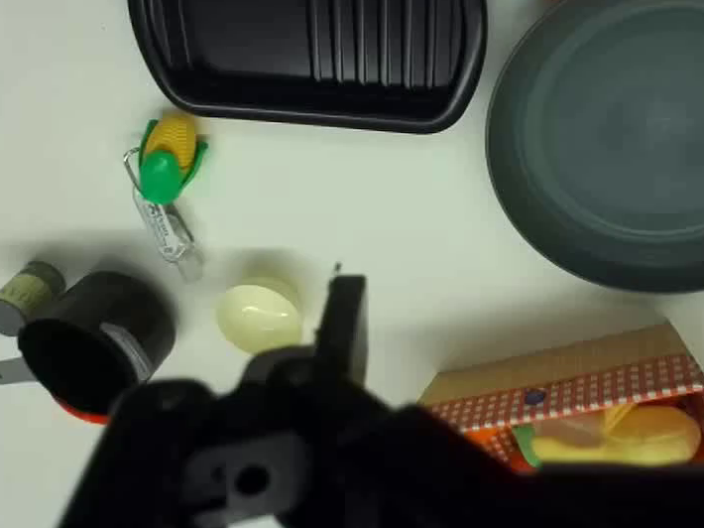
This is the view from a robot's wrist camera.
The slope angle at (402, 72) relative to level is 1°.
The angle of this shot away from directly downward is 38°.
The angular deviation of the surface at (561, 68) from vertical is 73°.
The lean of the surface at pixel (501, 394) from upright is 11°.
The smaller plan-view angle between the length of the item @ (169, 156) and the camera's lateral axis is 82°.
